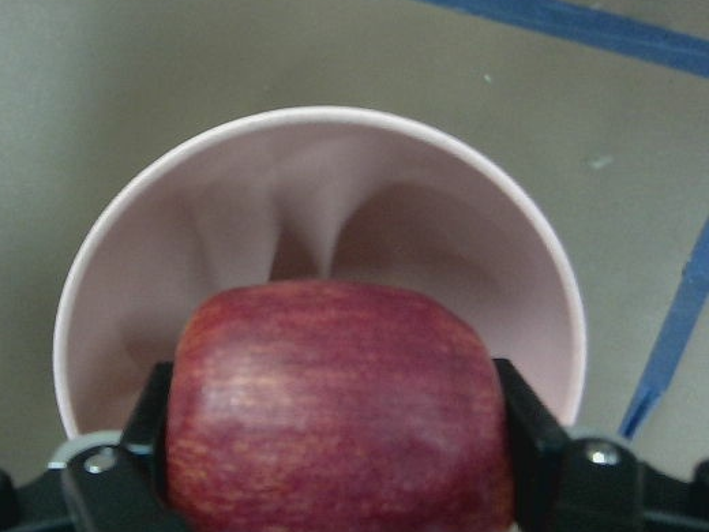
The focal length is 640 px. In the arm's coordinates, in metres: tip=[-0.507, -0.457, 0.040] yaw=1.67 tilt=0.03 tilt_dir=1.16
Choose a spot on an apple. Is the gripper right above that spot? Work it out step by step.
Apple: at (336, 385)
Going straight down, the gripper lands at: (329, 393)
Gap right in the picture ≈ -0.001 m
Gap up in the picture ≈ 0.019 m
Picture right, in the arm's axes = (cos(yaw), sin(yaw)) = (cos(1.67), sin(1.67)) = (-0.099, 0.995)
Picture up, in the arm's axes = (-sin(yaw), cos(yaw)) = (-0.995, -0.099)
Move = gap right · picture right + gap up · picture up = -0.001 · (-0.099, 0.995) + 0.019 · (-0.995, -0.099) = (-0.019, -0.003) m
Target = tip + move = (-0.507, -0.457) + (-0.019, -0.003) = (-0.526, -0.460) m
Distance to move = √((-0.019)² + (-0.003)²) = 0.019 m
Lined up (within 0.02 m)? 0.019 < 0.02, so yes
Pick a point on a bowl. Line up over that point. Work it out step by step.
Bowl: at (246, 208)
Going straight down, the gripper lands at: (329, 393)
Gap right in the picture ≈ -0.022 m
Gap up in the picture ≈ 0.040 m
Picture right, in the arm's axes = (cos(yaw), sin(yaw)) = (cos(1.67), sin(1.67)) = (-0.099, 0.995)
Picture up, in the arm's axes = (-sin(yaw), cos(yaw)) = (-0.995, -0.099)
Move = gap right · picture right + gap up · picture up = -0.022 · (-0.099, 0.995) + 0.040 · (-0.995, -0.099) = (-0.038, -0.026) m
Target = tip + move = (-0.507, -0.457) + (-0.038, -0.026) = (-0.545, -0.483) m
Distance to move = √((-0.038)² + (-0.026)²) = 0.046 m
Lined up before the move (within 0.02 m)? 0.046 ≥ 0.02, so no
